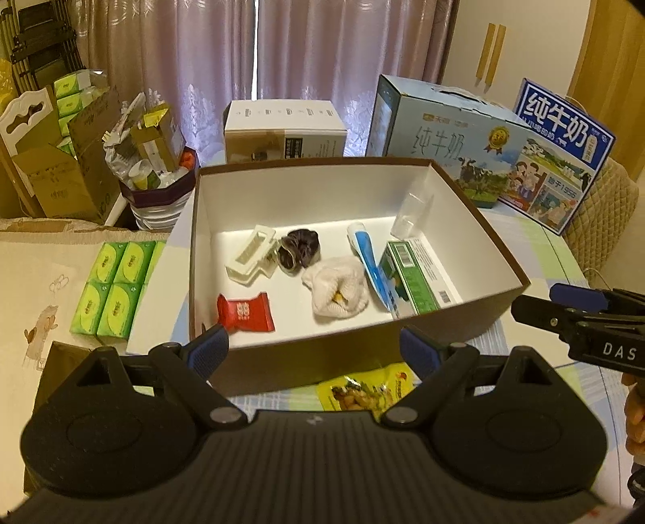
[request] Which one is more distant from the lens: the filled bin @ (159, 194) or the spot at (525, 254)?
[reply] The filled bin @ (159, 194)
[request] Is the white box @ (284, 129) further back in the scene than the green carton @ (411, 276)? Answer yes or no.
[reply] Yes
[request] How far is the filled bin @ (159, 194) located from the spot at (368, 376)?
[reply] 85.2 centimeters
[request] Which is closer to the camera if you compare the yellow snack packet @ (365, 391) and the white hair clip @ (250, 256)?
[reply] The yellow snack packet
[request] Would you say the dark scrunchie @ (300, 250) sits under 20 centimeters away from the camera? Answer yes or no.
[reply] No
